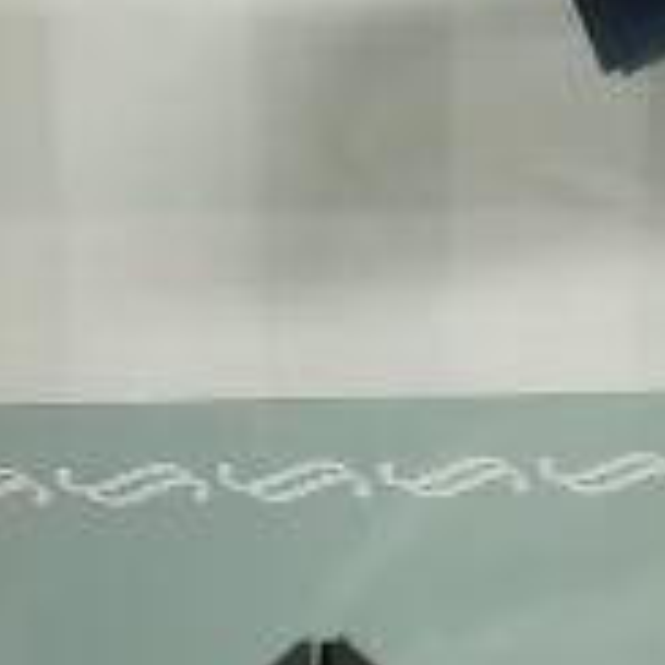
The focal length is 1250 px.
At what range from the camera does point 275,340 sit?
0.28 metres

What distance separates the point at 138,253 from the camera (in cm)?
27.8

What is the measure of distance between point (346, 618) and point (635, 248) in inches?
4.38

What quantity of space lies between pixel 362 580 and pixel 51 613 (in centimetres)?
7.6

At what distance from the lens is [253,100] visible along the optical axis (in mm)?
271

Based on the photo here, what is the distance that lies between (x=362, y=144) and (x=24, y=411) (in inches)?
3.85

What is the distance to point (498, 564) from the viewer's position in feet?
0.99

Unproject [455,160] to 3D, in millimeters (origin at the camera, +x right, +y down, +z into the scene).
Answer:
(27, -37, 277)

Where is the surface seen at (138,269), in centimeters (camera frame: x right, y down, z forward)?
(-4.3, -1.4, 27.9)

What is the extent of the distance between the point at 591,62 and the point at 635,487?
0.325 feet

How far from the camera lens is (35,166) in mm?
271

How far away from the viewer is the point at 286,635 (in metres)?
0.30

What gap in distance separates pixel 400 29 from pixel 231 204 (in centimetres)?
5.1

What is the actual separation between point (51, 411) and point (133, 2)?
3.62 inches

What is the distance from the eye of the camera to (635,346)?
289 millimetres

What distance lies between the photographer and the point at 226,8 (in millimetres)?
265

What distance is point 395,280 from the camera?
283mm

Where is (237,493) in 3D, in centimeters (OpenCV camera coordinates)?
(-2.3, 3.8, 29.3)
